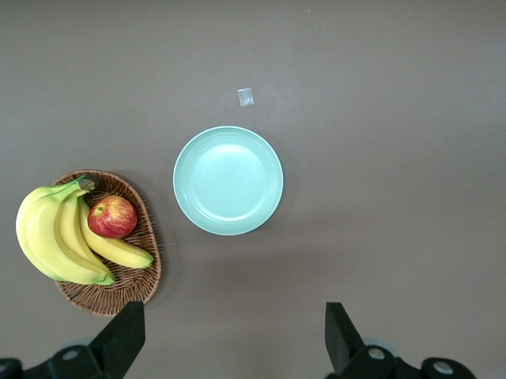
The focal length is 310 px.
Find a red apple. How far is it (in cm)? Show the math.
Pixel: (113, 216)
Endpoints: (97, 233), (129, 202)
Apparent size = √((129 - 97)² + (233 - 202)²) = 45 px
Real size ≈ 7.3 cm
Depth = focal length · real size / apparent size = 310 · 7.3 / 45 = 50.3 cm
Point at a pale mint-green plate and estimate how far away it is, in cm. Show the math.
Pixel: (227, 169)
Endpoints: (173, 180), (282, 180)
Apparent size = 282 - 173 = 109 px
Real size ≈ 19.6 cm
Depth = focal length · real size / apparent size = 310 · 19.6 / 109 = 55.7 cm
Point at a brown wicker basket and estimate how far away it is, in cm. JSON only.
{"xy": [134, 284], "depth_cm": 58.8}
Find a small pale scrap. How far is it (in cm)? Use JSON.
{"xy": [245, 94], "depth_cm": 55.5}
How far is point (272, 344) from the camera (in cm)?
61.5
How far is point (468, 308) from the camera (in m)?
0.601
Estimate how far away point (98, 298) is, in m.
0.587
